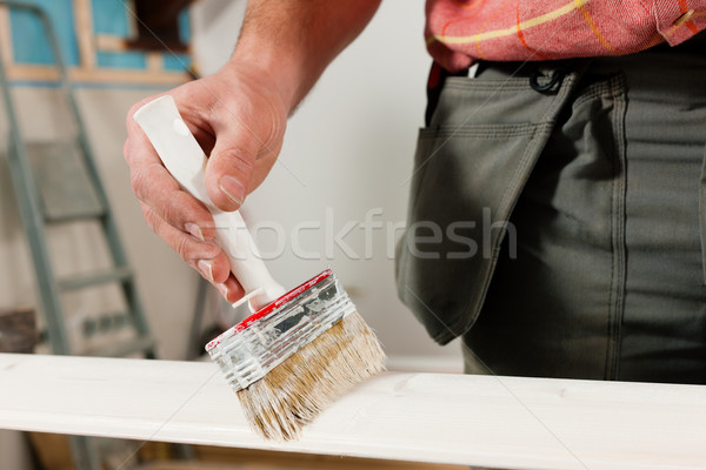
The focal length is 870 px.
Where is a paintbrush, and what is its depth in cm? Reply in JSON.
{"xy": [282, 323], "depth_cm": 53.7}
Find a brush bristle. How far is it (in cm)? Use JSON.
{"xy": [312, 378], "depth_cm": 53.9}
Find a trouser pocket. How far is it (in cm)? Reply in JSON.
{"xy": [468, 193], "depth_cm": 66.0}
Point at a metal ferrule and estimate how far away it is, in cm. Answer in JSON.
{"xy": [279, 333], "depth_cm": 53.6}
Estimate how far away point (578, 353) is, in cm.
65.3
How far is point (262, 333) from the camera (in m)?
0.527
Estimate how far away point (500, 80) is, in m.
0.650
